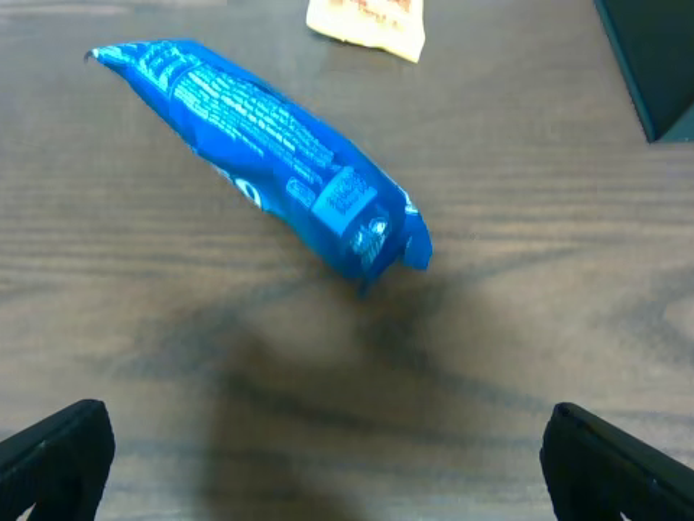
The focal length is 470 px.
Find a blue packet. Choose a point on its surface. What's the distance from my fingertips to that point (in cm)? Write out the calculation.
Where the fingertips would meet: at (318, 427), depth ~ 9.5 cm
Blue packet: at (295, 167), depth ~ 19.0 cm
Forward = object depth - fingertip depth = 19.0 - 9.5 = 9.5 cm
Right of the fingertips ~ -1.0 cm
Down from the fingertips ~ -7.2 cm
Total distance = sqrt(forward**2 + right**2 + down**2) = sqrt(9.5**2 + (-1.0)**2 + (-7.2)**2) = 12.0 cm
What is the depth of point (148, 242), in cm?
22.4
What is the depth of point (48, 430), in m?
0.081
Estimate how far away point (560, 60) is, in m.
0.259
